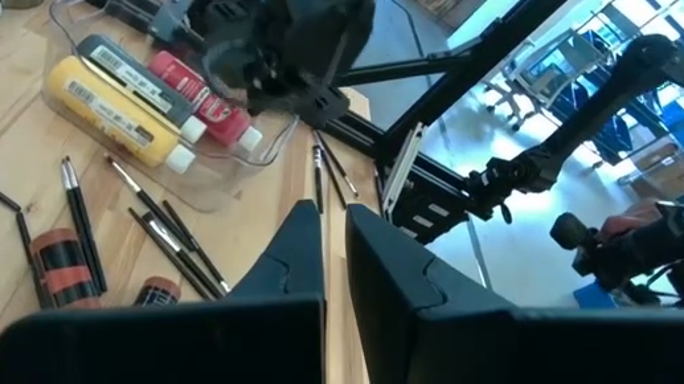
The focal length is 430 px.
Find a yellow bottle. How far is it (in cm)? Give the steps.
Pixel: (85, 92)
Edges: (53, 67), (189, 166)
Size in the image = sqrt((189 - 53)**2 + (166 - 67)**2) = 168 px
Physical size ~ 17.0 cm
Depth = focal length * physical size / size in the image = 430 * 17.0 / 168 = 43.5 cm
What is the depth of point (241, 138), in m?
0.584
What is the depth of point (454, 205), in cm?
82.0
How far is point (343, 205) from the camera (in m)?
0.625
